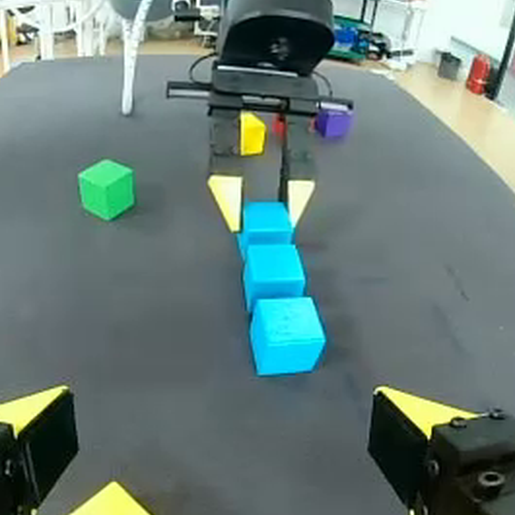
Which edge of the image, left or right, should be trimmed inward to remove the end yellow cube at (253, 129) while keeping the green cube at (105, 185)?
Right.

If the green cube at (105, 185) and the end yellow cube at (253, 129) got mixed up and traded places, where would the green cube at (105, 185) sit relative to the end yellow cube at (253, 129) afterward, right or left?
Right.

